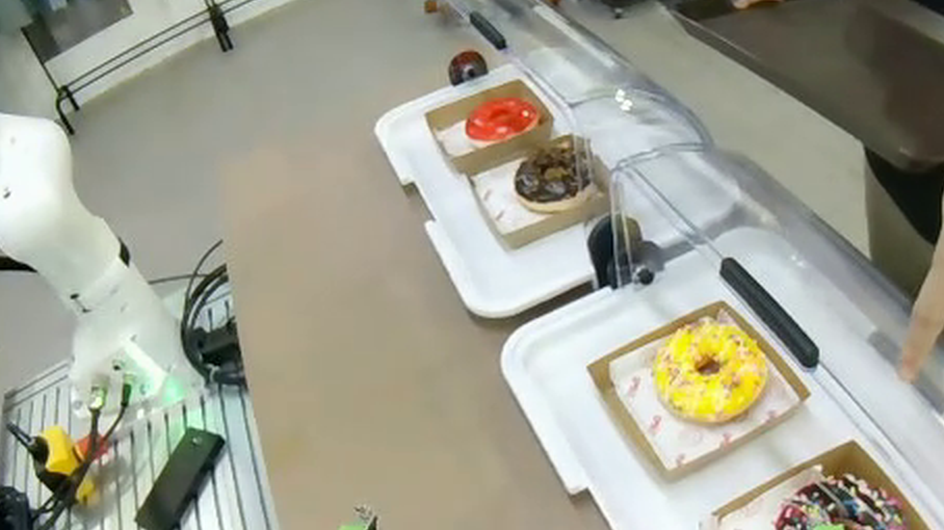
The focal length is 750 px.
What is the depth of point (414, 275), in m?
0.807
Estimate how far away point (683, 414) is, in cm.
60.9
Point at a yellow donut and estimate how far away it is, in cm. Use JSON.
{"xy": [712, 375], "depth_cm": 63.3}
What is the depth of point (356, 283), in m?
0.819
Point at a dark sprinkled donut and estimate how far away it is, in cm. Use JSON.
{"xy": [847, 504], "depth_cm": 50.4}
